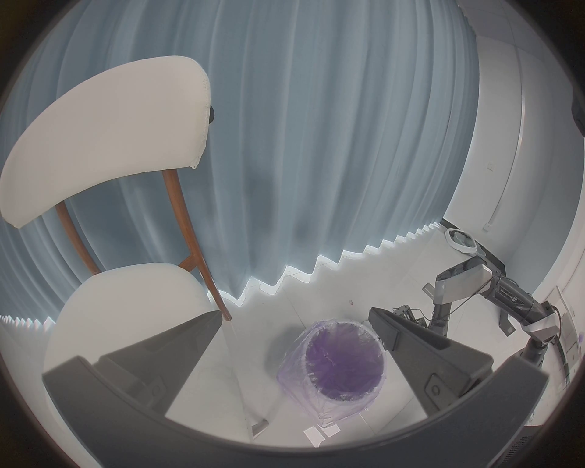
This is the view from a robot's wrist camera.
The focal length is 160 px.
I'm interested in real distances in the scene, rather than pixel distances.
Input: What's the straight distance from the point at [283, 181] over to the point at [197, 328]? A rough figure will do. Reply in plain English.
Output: Measured in 3D, the distance from the point at [283, 181] to the point at [197, 328] is 45 centimeters.
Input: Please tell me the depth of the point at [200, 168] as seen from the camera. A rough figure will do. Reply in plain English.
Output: In camera coordinates, the point at [200, 168] has a depth of 35 centimeters.
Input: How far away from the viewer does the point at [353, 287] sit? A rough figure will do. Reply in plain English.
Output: Relative to the camera, the point at [353, 287] sits at a depth of 81 centimeters.
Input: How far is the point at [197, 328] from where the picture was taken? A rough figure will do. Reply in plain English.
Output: The distance from the camera to the point at [197, 328] is 6 centimeters.
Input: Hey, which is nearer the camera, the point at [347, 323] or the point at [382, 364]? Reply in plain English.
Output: Out of the point at [347, 323] and the point at [382, 364], closest to the camera is the point at [382, 364].
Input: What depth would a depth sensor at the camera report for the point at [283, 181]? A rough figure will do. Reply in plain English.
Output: Seen from the camera, the point at [283, 181] lies at a depth of 46 centimeters.
